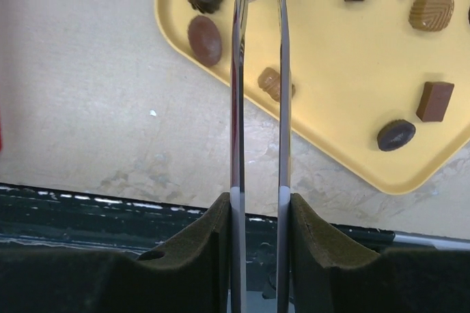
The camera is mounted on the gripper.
Operator: How wide is the chocolate @ (436, 95), for grasping purposes? Reply in plain English.
Robot: To grasp the chocolate @ (436, 95), the gripper must open about 2.4 centimeters.
Operator: Looking at this photo, what's the depth of the yellow tray @ (366, 61)? Reply in plain English.
Robot: The distance from the camera to the yellow tray @ (366, 61) is 26.0 centimeters.
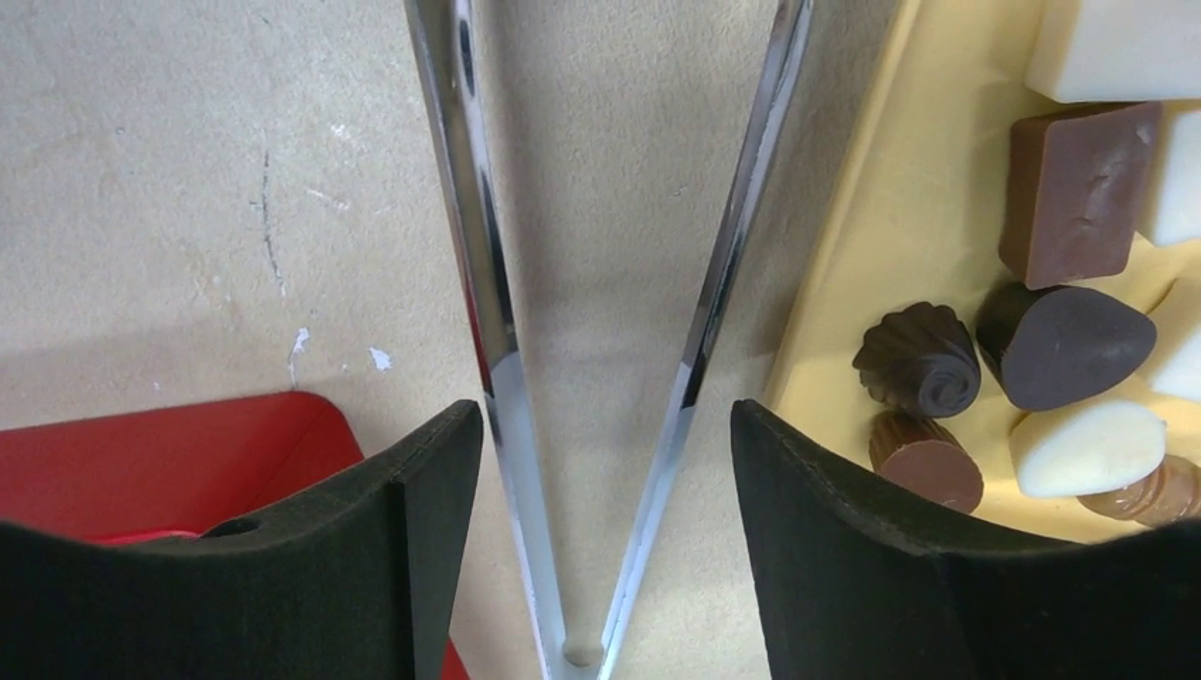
Operator: Looking at this photo, what's the depth of the chocolate @ (1082, 148)? Reply in plain English.
Robot: The distance from the camera to the chocolate @ (1082, 148) is 12.0 centimeters.
